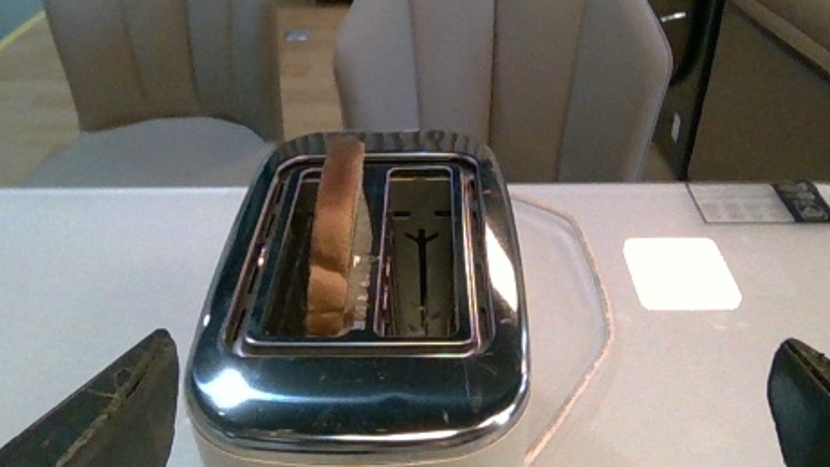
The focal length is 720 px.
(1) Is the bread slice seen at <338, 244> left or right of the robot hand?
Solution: I'm going with left.
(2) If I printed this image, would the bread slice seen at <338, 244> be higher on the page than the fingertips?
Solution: Yes.
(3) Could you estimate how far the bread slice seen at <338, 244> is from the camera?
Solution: Looks like 340 mm.
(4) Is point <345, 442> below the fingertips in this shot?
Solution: Yes.
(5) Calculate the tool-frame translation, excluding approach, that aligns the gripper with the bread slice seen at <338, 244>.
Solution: You'd move 44 mm to the left and 119 mm down.
